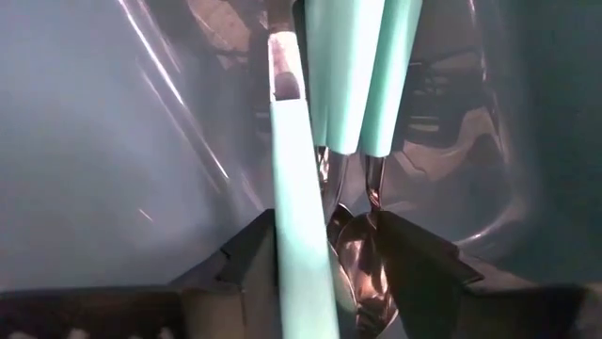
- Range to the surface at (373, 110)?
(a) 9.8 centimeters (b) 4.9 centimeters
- (a)
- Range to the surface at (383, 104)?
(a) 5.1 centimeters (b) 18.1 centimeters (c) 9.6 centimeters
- (c)
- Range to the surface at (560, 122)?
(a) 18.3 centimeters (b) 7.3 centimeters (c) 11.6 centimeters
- (c)
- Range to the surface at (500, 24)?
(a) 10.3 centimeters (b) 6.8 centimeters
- (a)
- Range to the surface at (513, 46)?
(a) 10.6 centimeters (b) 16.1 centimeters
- (a)
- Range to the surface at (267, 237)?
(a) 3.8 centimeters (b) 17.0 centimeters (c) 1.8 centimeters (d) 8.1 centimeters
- (d)
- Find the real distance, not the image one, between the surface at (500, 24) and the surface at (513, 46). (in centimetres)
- 0.9 centimeters.
